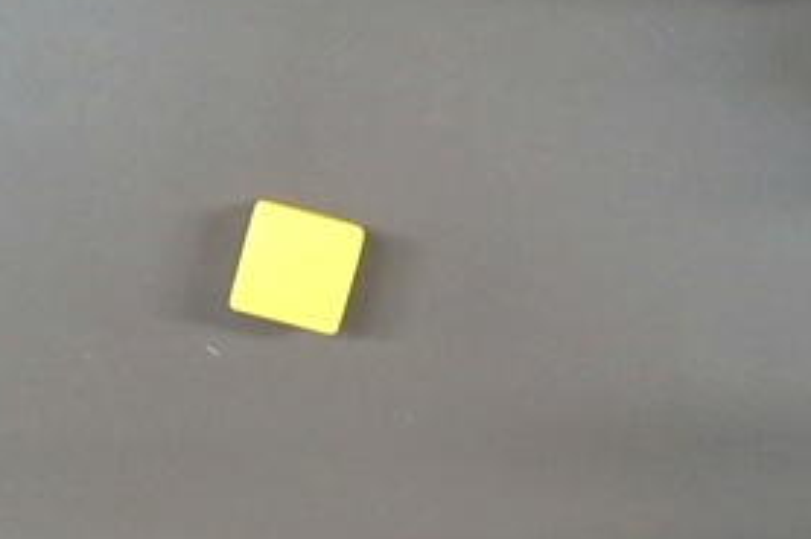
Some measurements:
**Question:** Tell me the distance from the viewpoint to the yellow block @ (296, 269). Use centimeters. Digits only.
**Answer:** 49.7

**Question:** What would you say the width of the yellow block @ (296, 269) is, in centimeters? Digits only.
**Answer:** 4.9

